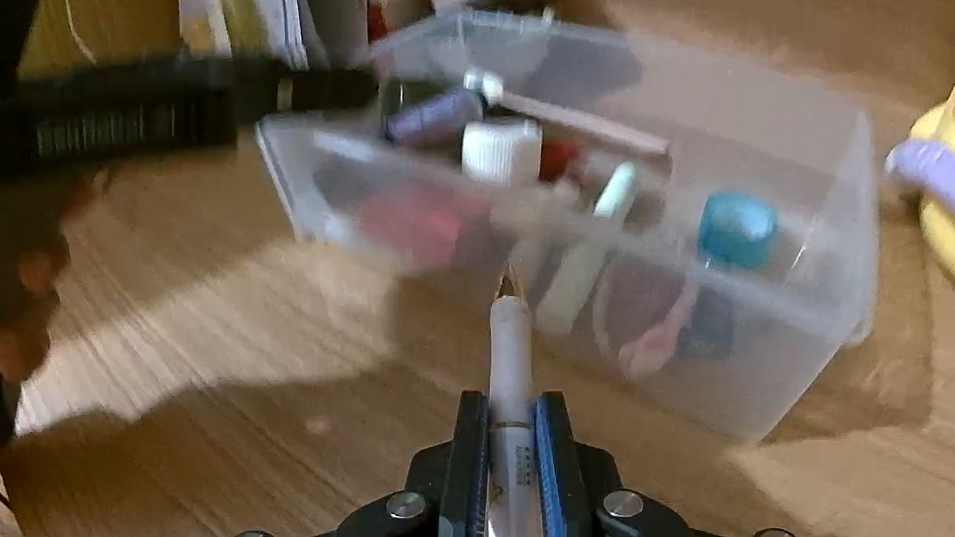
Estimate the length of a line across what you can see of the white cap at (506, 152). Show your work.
Actual size ≈ 3.8 cm
Opposite edges: (462, 152), (540, 152)
Size in pixels = 540 - 462 = 78 px
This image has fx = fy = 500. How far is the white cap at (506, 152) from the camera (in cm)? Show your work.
Distance from the camera = focal length · actual size / size in pixels = 500 · 3.8 / 78 = 24.4 cm
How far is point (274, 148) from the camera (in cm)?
21.6
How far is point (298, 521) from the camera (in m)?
0.154
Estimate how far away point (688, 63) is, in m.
0.233
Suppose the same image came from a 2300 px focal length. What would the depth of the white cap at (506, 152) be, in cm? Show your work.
Distance from the camera = focal length · actual size / size in pixels = 2300 · 3.8 / 78 = 112.1 cm
